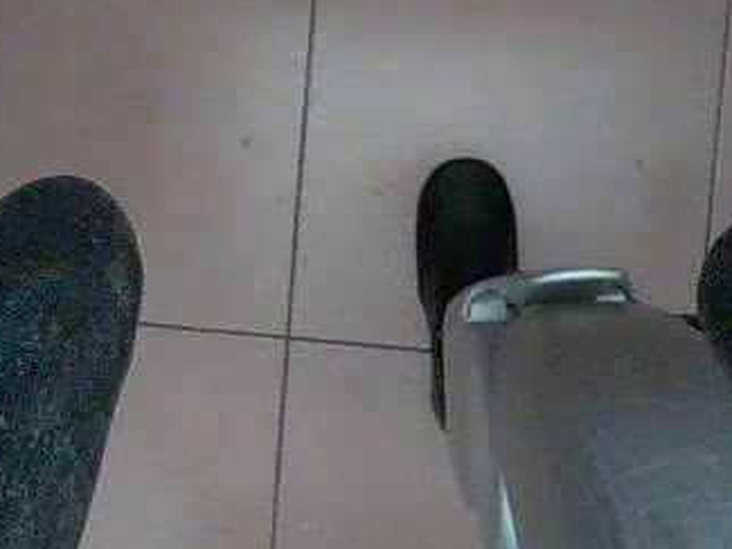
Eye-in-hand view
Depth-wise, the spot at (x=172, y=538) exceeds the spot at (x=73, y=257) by 629 millimetres.
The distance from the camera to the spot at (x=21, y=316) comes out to 75 millimetres.
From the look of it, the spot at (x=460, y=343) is 353 millimetres from the camera.
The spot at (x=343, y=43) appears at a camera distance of 653 millimetres.
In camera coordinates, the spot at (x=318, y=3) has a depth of 650 millimetres.
